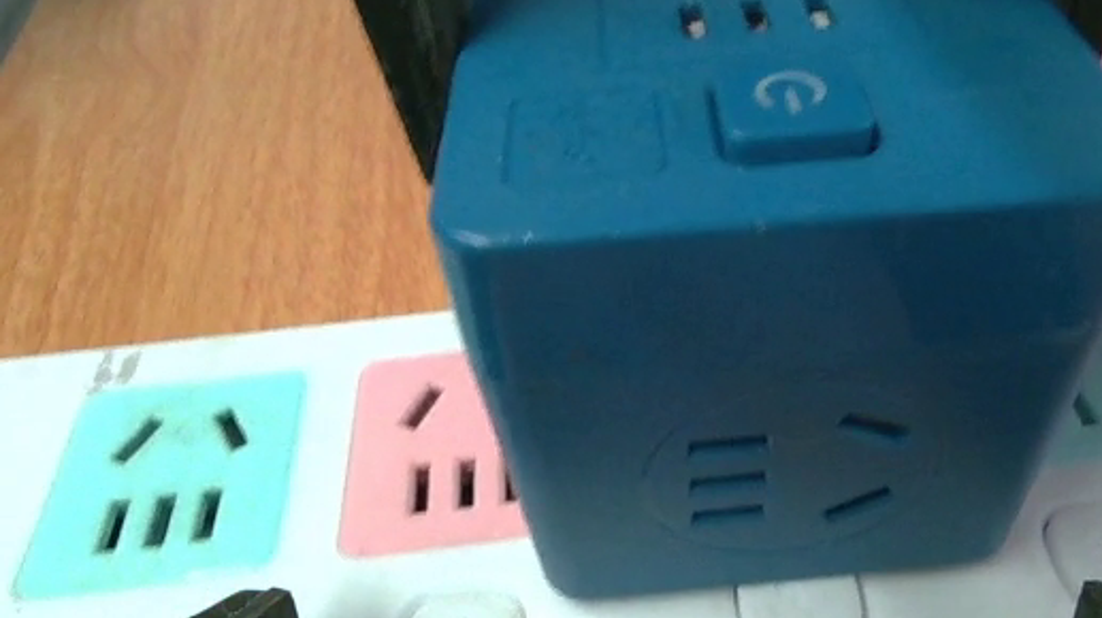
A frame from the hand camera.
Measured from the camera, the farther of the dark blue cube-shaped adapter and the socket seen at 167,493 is the socket.
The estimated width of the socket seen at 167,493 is 34 millimetres.
